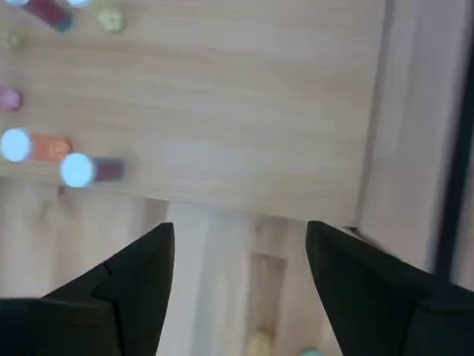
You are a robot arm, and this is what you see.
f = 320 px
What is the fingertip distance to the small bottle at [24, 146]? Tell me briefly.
roughly 21.7 centimeters

